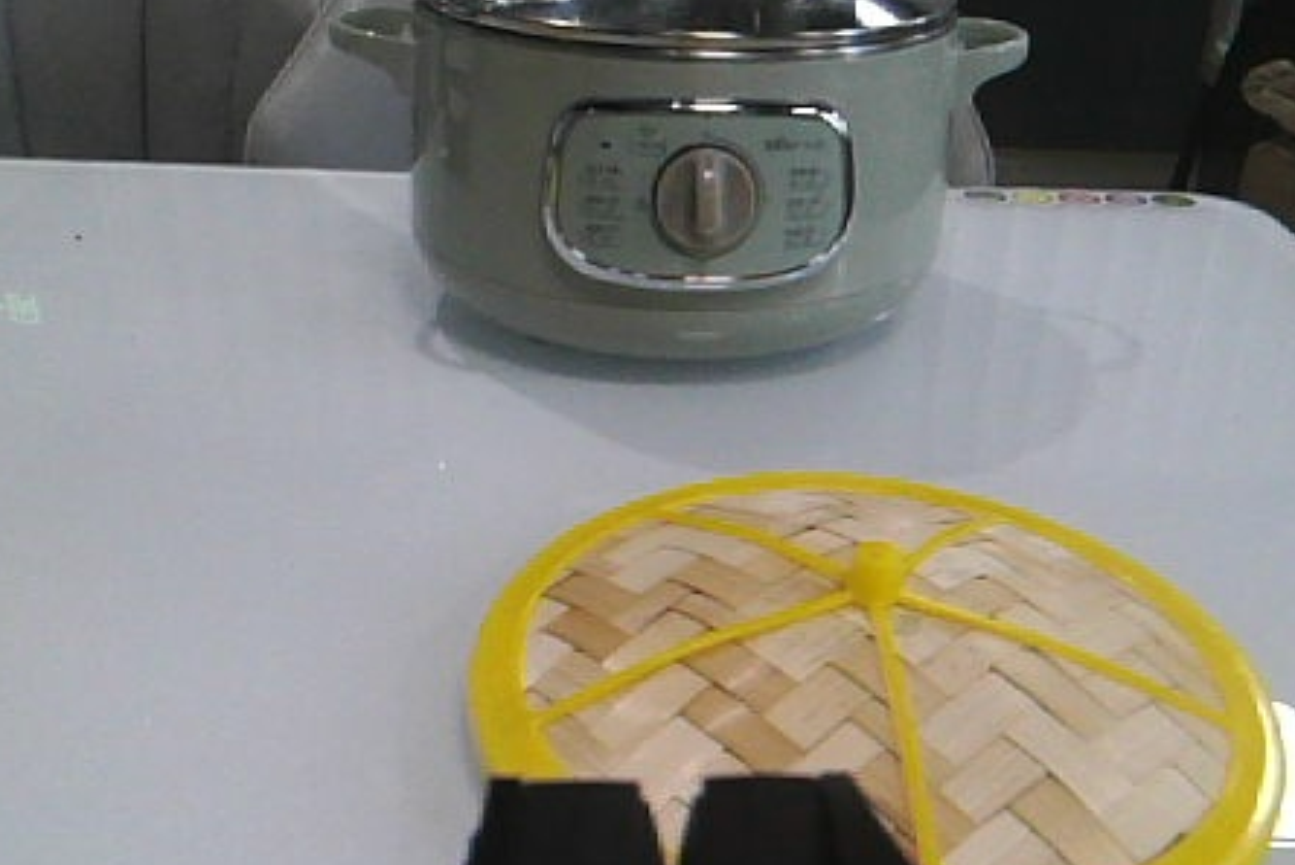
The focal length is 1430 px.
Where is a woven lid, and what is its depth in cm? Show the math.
Pixel: (1057, 735)
Opposite edges: (534, 562), (1265, 843)
Apparent size = √((1265 − 534)² + (843 − 562)²) = 783 px
Real size ≈ 21.4 cm
Distance = focal length × real size ÷ apparent size = 1430 × 21.4 ÷ 783 = 39.1 cm
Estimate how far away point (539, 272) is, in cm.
58.1
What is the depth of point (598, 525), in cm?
46.0
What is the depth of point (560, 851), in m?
0.102
